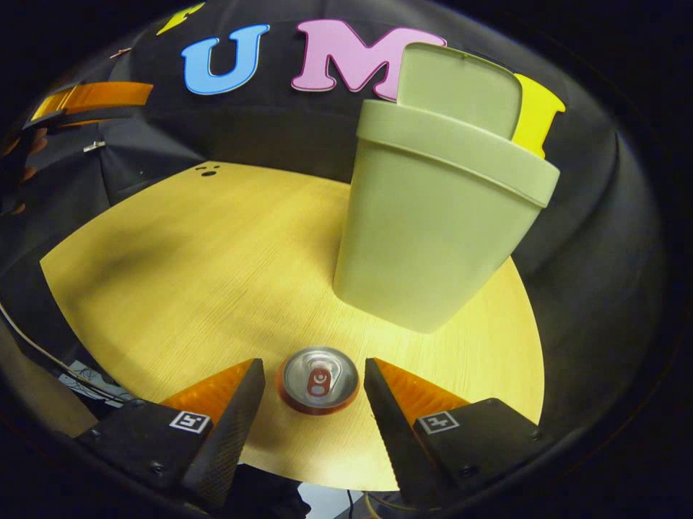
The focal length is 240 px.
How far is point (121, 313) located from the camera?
0.202 metres

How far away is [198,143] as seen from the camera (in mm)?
617

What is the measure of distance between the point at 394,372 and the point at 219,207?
0.530m

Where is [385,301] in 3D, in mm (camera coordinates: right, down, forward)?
(53, 62, 296)

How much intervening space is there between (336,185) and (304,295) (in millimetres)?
462

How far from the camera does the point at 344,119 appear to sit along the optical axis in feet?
1.585

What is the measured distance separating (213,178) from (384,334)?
688mm

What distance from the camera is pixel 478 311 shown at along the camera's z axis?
0.355 metres

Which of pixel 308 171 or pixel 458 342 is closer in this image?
pixel 458 342

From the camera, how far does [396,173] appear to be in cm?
19.5

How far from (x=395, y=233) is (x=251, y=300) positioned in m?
0.210

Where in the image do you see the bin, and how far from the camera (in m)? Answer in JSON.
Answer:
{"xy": [430, 223], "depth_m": 0.212}

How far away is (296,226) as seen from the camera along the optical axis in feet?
1.510

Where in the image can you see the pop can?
[316,379]

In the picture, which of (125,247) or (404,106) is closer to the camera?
(404,106)

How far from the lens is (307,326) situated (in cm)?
27.9

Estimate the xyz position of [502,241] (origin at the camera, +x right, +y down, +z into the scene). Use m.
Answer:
(0.153, -0.021, 0.187)

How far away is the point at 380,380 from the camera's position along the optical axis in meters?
0.114

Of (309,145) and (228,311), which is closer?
(228,311)

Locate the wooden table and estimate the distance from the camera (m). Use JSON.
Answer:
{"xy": [199, 267], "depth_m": 0.320}
